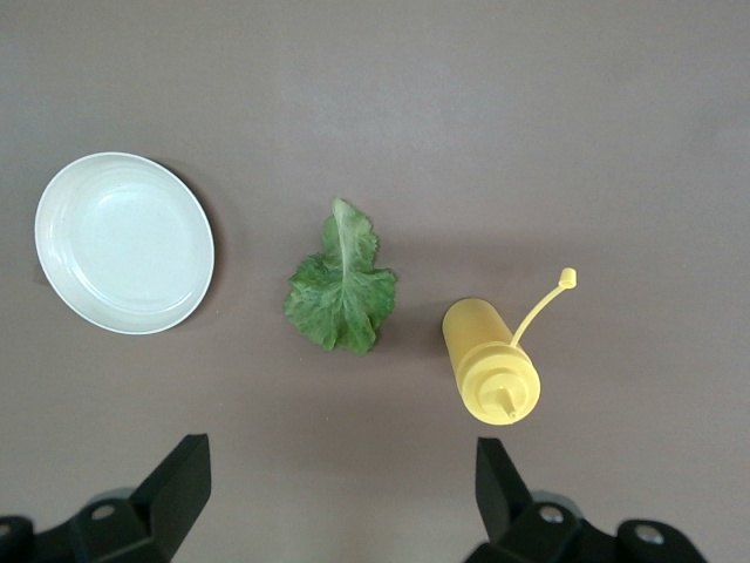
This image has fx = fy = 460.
- The yellow squeeze bottle closer than 0.16 m to the fingertips? True or false?
- False.
- How far to the side of the end effector does the leaf lie?
- Should be 0.027 m to the left.
- Ignoring left-right and up-down, how far ahead of the fingers along the gripper's pointing direction is the leaf?
- 0.339 m in the pointing direction.
